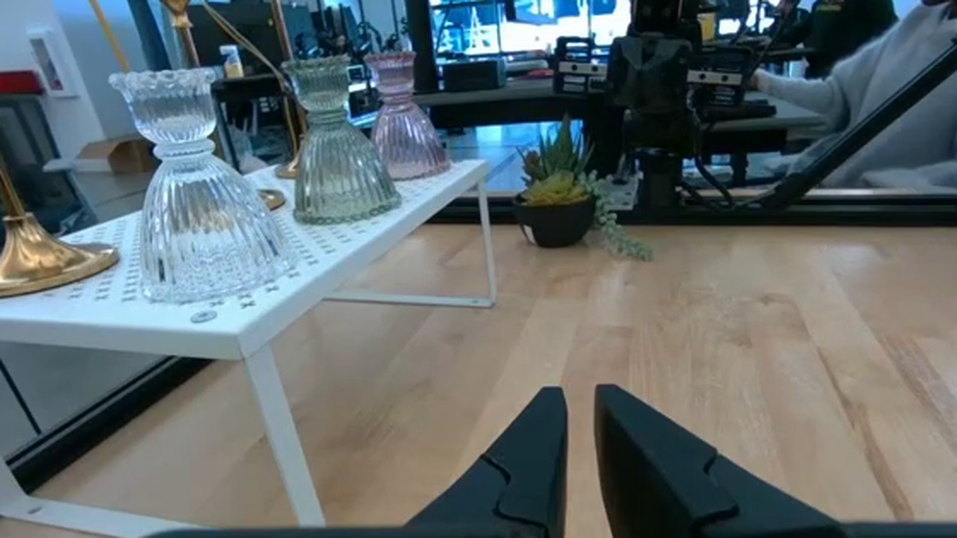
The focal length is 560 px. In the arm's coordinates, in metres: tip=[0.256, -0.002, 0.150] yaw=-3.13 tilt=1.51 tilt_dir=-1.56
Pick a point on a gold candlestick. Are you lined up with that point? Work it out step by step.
Gold candlestick: pixel (41, 262)
Going straight down, the gripper lands: below the picture
Gap right in the picture ≈ -0.246 m
Gap up in the picture ≈ 0.161 m
Picture right, in the arm's axes = (cos(yaw), sin(yaw)) = (cos(-3.13), sin(-3.13)) = (-1.000, -0.012)
Picture up, in the arm's axes = (-sin(yaw), cos(yaw)) = (0.012, -1.000)
Move = gap right · picture right + gap up · picture up = -0.246 · (-1.000, -0.012) + 0.161 · (0.012, -1.000) = (0.248, -0.158) m
Goal = tip + move = (0.256, -0.002) + (0.248, -0.158) = (0.504, -0.160) m
Distance to move = √(0.248² + (-0.158)²) = 0.294 m
Lined up (within 0.02 m)? 0.294 ≥ 0.02, so no
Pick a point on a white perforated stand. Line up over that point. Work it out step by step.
White perforated stand: pixel (94, 313)
Going straight down, the gripper lands: below the picture
Gap right in the picture ≈ -0.195 m
Gap up in the picture ≈ 0.120 m
Picture right, in the arm's axes = (cos(yaw), sin(yaw)) = (cos(-3.13), sin(-3.13)) = (-1.000, -0.012)
Picture up, in the arm's axes = (-sin(yaw), cos(yaw)) = (0.012, -1.000)
Move = gap right · picture right + gap up · picture up = -0.195 · (-1.000, -0.012) + 0.120 · (0.012, -1.000) = (0.196, -0.118) m
Goal = tip + move = (0.256, -0.002) + (0.196, -0.118) = (0.452, -0.120) m
Distance to move = √(0.196² + (-0.118)²) = 0.229 m
Lined up to begin with (within 0.02 m)? 0.229 ≥ 0.02, so no
